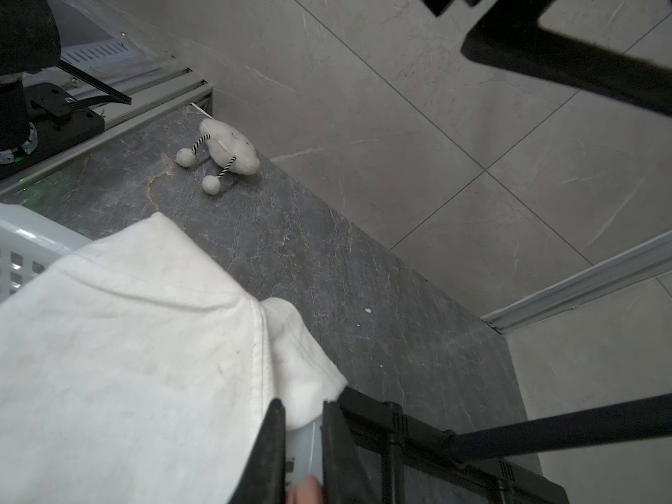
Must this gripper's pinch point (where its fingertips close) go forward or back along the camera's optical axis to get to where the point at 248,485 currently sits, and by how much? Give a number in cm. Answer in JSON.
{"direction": "back", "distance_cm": 4.1}

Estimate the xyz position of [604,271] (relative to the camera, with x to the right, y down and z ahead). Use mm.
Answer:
(450, 32, 524)

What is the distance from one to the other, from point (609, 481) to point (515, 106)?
477 mm

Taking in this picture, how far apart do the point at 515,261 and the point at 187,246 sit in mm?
578

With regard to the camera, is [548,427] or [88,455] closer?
[88,455]

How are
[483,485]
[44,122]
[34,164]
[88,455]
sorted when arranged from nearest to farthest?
1. [88,455]
2. [34,164]
3. [44,122]
4. [483,485]

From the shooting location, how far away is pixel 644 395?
423 millimetres

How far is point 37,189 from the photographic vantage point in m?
0.23

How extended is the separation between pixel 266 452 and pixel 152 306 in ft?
0.36

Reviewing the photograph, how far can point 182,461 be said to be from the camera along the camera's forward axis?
0.365 feet

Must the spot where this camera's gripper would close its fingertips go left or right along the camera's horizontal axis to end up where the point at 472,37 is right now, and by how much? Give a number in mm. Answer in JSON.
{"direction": "right", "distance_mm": 59}

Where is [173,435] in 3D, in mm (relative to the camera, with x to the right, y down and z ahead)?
(-71, 74, 116)

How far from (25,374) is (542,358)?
2.233 ft

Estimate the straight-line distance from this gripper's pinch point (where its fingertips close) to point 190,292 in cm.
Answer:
9.2

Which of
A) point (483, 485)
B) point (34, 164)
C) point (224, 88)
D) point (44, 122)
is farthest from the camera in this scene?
point (224, 88)

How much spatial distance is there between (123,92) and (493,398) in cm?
67.1

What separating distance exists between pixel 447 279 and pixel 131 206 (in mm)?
565

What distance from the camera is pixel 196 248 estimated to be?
0.532 feet

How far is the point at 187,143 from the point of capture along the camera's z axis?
1.206ft

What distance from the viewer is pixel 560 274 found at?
0.56 metres

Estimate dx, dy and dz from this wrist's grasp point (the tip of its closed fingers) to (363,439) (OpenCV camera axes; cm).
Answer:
(3.4, 11.6, 17.8)

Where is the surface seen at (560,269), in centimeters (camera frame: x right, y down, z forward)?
(40.0, 2.9, 55.0)

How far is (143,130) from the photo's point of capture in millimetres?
334

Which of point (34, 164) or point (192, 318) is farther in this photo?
point (34, 164)

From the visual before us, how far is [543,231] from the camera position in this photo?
0.52 metres

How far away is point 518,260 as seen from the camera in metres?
0.56
